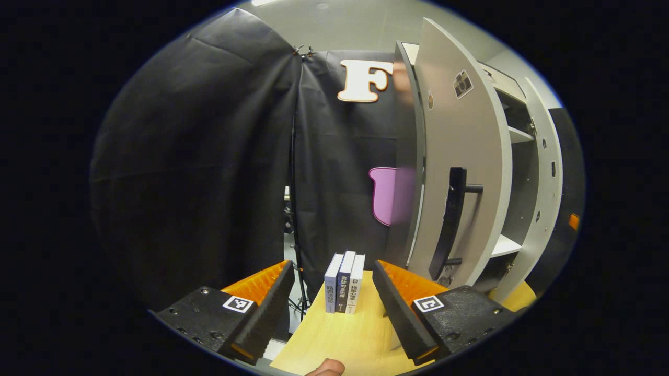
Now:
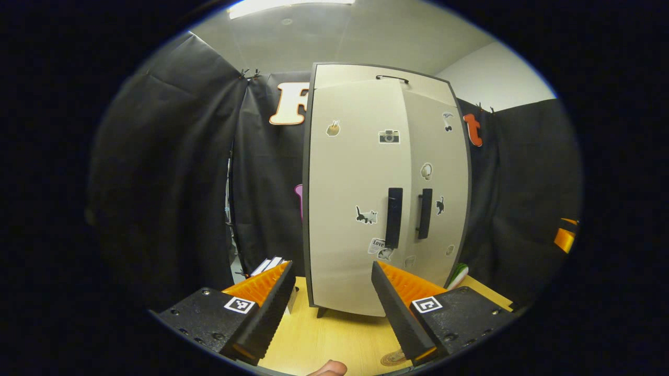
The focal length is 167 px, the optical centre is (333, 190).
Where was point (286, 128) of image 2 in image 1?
[358, 106]
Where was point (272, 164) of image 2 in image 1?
[342, 144]
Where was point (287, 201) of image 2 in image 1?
[358, 186]
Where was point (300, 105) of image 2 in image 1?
[370, 83]
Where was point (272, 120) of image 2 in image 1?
[340, 96]
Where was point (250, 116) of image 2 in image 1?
[312, 92]
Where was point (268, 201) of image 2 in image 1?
[337, 186]
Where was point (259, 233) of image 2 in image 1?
[323, 221]
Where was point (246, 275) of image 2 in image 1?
[300, 268]
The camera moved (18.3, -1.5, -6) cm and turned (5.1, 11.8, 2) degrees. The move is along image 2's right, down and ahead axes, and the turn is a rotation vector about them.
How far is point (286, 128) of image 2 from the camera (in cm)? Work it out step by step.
Same point in image 1: (358, 106)
Lens distortion: too large to triangulate
Depth: about 73.0 cm
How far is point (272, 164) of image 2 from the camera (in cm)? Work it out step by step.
Same point in image 1: (342, 144)
Lens distortion: too large to triangulate
Depth: about 75.2 cm
